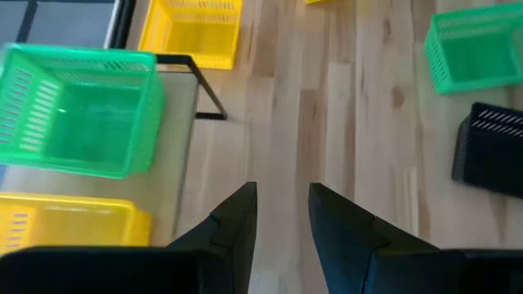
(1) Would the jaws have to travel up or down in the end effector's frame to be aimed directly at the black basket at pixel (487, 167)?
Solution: Down
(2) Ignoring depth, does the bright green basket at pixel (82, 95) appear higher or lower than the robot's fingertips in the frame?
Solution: Higher
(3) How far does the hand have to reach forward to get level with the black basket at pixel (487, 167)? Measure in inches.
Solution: 9.8 inches
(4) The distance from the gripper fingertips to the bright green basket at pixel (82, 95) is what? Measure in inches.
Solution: 11.9 inches
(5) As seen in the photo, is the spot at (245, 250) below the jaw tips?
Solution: Yes
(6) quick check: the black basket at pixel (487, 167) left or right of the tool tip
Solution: Right
